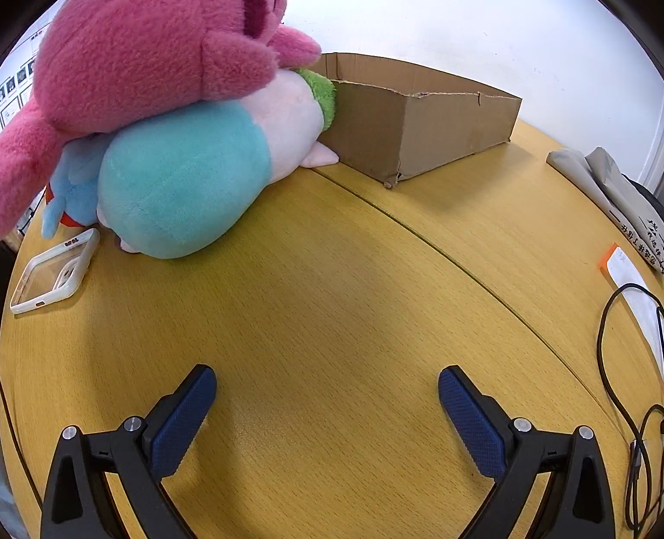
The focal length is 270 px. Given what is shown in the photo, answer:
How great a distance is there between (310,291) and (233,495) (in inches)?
4.42

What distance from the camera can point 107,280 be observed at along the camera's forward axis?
15.0 cm

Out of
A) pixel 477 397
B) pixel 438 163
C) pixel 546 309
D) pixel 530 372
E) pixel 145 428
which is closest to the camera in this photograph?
pixel 145 428

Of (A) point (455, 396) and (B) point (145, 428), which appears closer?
(B) point (145, 428)

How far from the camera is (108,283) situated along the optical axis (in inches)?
5.83

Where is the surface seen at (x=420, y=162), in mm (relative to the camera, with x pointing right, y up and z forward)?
(79, 97, 217)

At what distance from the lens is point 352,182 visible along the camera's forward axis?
0.712 feet

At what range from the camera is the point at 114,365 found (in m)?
0.11

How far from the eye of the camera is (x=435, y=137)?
0.676 feet

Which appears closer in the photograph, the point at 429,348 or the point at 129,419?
the point at 129,419

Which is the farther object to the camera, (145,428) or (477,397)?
(477,397)

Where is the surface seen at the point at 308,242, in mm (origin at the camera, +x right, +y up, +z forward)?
(-15, 18, 170)

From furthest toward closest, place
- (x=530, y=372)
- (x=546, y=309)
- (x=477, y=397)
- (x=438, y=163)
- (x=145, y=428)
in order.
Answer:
1. (x=438, y=163)
2. (x=546, y=309)
3. (x=530, y=372)
4. (x=477, y=397)
5. (x=145, y=428)

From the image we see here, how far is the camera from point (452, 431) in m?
0.10

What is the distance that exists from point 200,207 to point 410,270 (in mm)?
126

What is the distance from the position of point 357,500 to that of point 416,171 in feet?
0.80

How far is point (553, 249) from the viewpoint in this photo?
0.17m

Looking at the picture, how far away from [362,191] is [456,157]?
0.453ft

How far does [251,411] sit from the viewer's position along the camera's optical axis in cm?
10.4

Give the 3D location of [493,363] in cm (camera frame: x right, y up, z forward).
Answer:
(8.7, -4.8, 11.7)

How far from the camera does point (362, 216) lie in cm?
18.7

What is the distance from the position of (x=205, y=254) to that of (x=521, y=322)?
8.20 inches

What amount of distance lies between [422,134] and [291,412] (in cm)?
21.8
